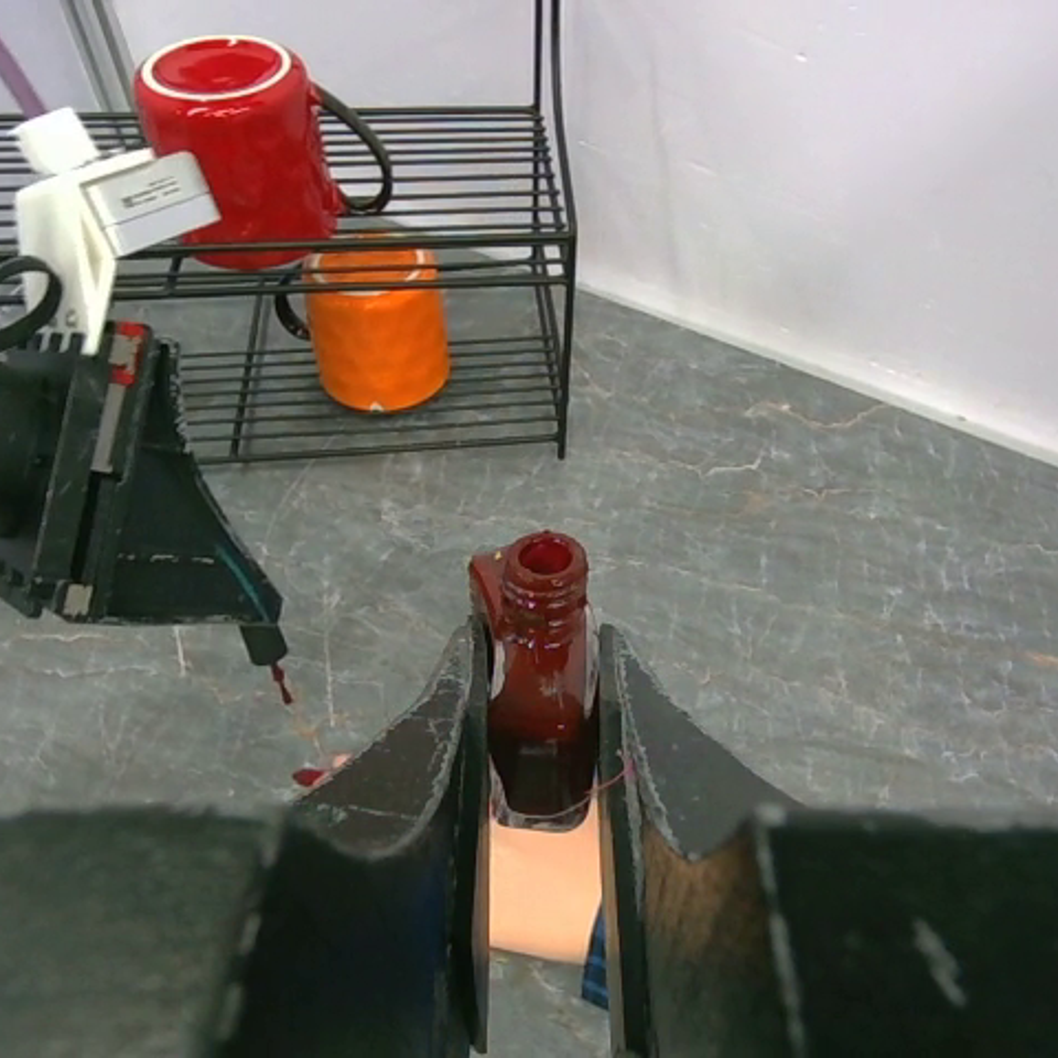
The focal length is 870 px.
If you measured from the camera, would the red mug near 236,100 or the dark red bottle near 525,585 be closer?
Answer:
The dark red bottle
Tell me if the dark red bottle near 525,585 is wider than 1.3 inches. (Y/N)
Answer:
N
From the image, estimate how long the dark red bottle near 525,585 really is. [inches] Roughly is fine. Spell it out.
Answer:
Two inches
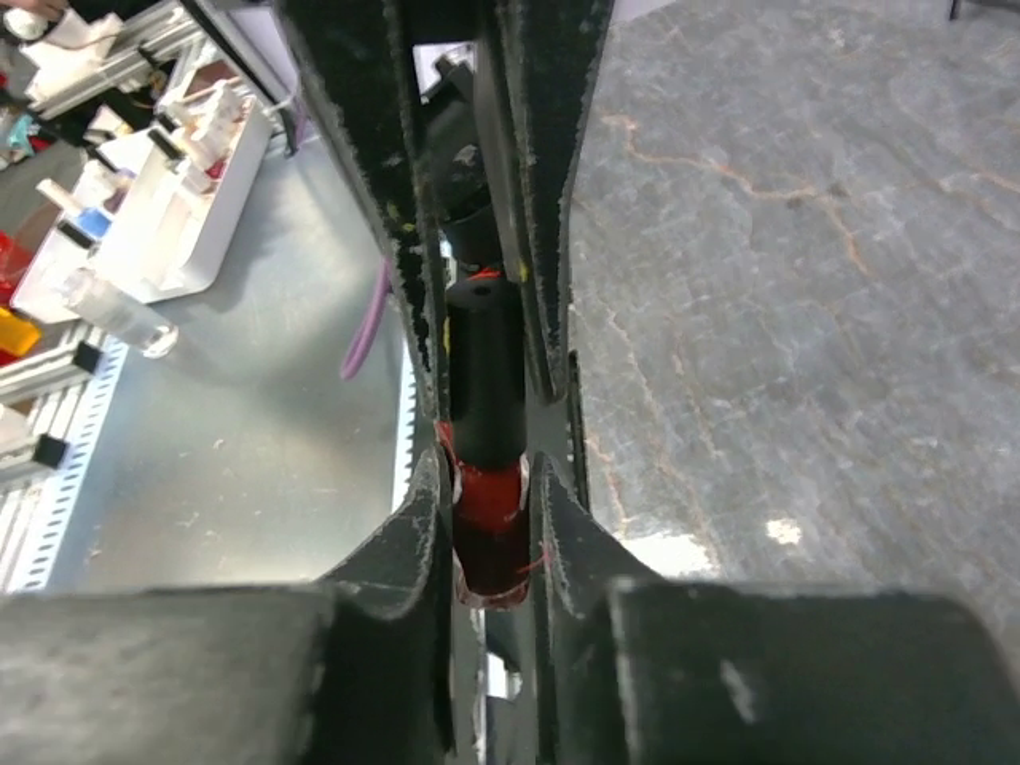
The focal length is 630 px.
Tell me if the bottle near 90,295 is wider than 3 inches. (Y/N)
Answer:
N
